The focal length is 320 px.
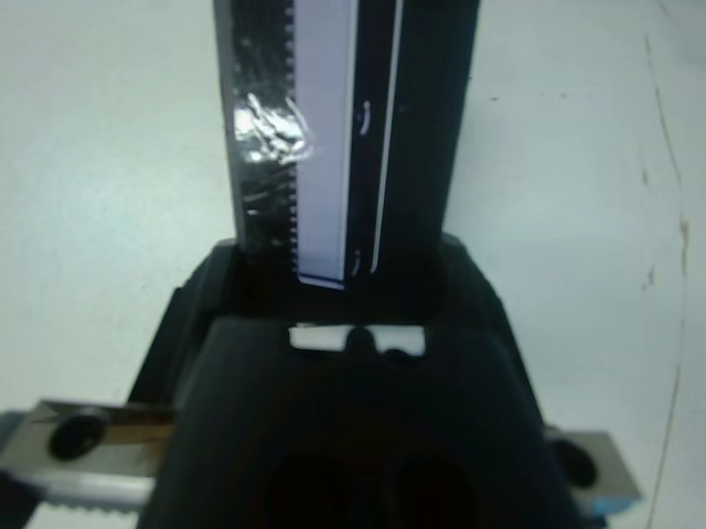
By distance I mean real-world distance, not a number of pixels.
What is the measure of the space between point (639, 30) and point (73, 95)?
274 mm

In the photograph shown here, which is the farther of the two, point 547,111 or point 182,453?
point 547,111

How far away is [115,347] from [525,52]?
225 millimetres

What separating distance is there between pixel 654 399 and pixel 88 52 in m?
0.30

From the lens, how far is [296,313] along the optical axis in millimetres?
99

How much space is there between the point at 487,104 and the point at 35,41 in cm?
19.7

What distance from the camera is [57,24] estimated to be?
0.13m

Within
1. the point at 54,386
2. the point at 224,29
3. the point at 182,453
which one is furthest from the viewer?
the point at 54,386

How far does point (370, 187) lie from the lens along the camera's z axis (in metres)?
0.09

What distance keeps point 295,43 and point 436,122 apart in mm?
38

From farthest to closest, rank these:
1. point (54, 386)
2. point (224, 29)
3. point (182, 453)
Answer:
point (54, 386) > point (224, 29) > point (182, 453)

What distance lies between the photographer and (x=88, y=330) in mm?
130

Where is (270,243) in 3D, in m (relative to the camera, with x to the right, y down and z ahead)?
(-0.019, -0.007, 0.092)

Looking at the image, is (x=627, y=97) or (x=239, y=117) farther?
(x=627, y=97)

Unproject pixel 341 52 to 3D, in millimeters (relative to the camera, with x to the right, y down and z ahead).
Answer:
(1, -49, 74)

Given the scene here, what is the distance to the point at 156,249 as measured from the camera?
13.4cm

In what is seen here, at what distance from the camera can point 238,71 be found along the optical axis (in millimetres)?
76

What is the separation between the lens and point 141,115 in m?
0.14

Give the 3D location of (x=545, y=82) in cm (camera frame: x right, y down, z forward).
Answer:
(9.9, -8.8, 15.3)

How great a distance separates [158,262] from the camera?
0.13 metres

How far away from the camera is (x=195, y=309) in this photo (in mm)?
76

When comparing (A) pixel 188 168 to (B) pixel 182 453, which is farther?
(A) pixel 188 168

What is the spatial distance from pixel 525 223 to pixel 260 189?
12.5cm
